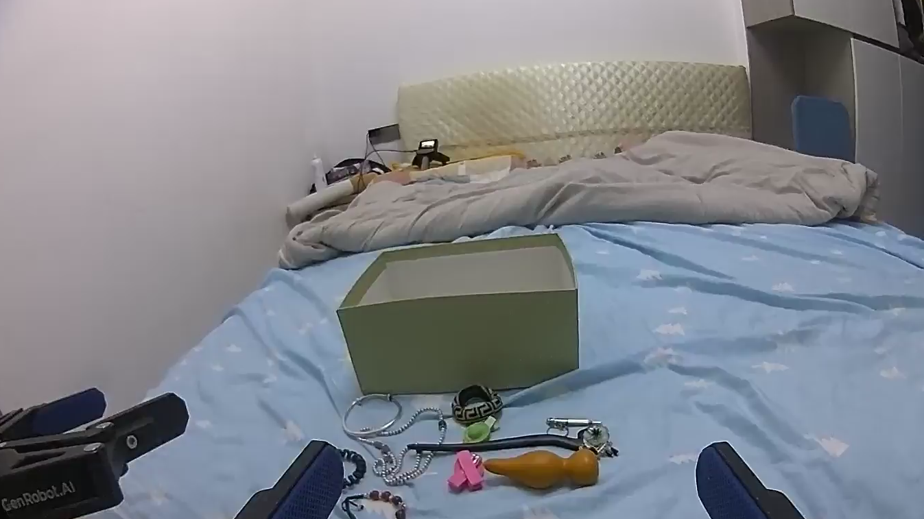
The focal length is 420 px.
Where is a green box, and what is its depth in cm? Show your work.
Position in the image: (445, 318)
Endpoints: (341, 327), (577, 306)
Size in the image = sqrt((577 - 341)**2 + (327 - 306)**2) = 237 px
Physical size ~ 23.2 cm
Depth = focal length * physical size / size in the image = 420 * 23.2 / 237 = 41.1 cm
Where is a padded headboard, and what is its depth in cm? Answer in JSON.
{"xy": [552, 110], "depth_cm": 178.9}
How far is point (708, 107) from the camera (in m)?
1.699
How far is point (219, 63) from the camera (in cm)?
104.9
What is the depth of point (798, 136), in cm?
136.0
